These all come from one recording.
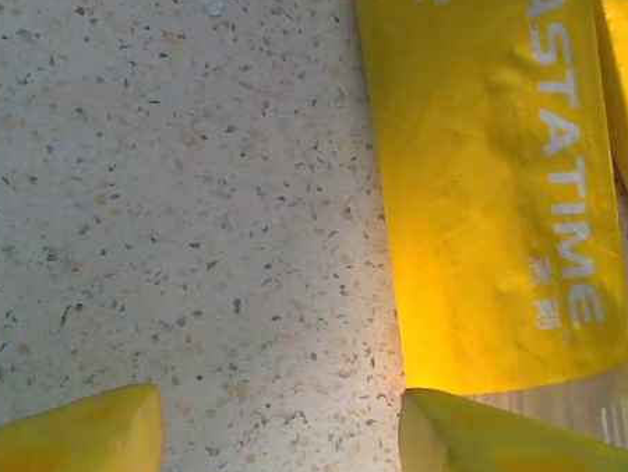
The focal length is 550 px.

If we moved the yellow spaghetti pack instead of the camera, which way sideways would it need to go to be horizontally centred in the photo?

Left.

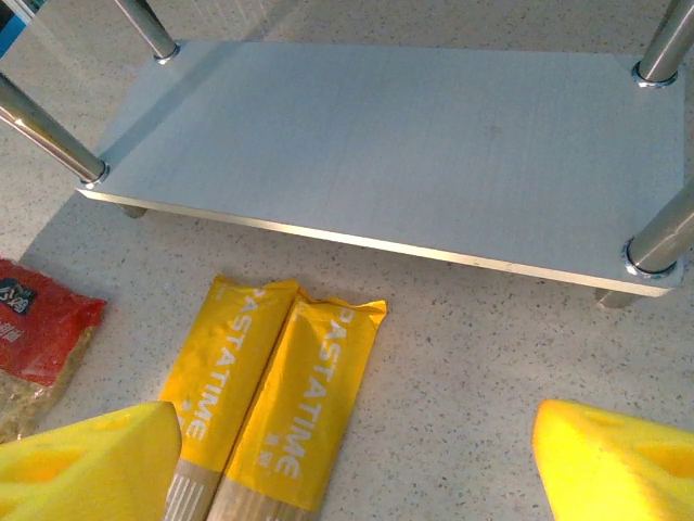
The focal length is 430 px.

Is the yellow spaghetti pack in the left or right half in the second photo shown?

Left.

